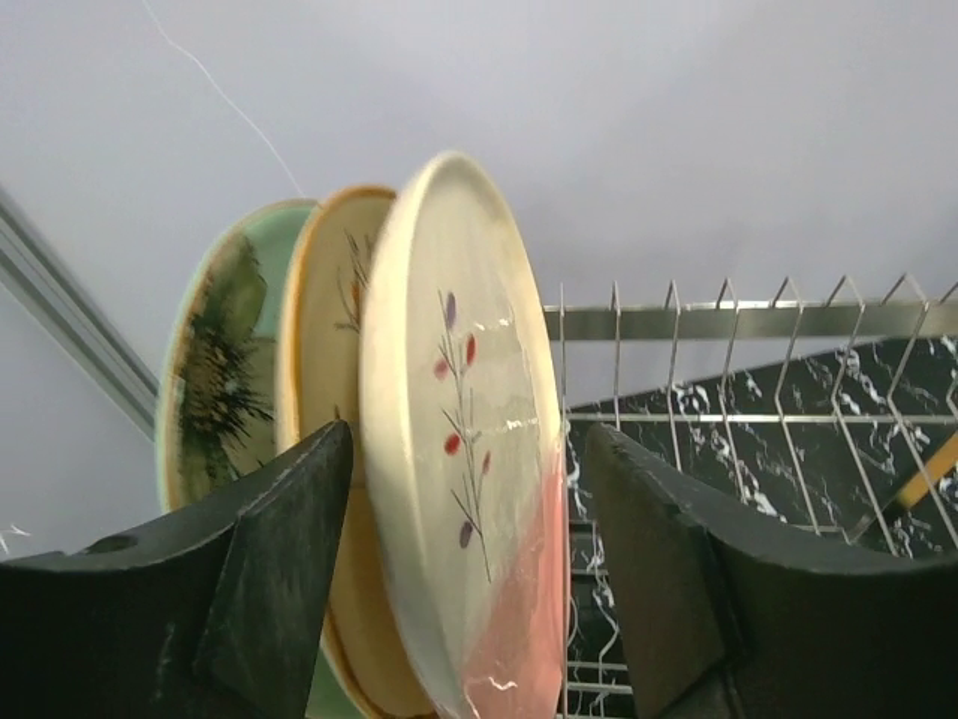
Lateral avoidance of the dish rack seen at (906,315): which direction should the gripper move?
Answer: left
Is the cream plate seen at (460,427) positioned more than 4 centimeters off the gripper's forward line of sight?
Answer: no
Toward the cream plate seen at (460,427): does the dish rack seen at (906,315) go closer to the camera or farther from the camera?
Answer: closer
with the cream plate seen at (460,427) as reference, is the dish rack seen at (906,315) up or down in the image
Answer: up
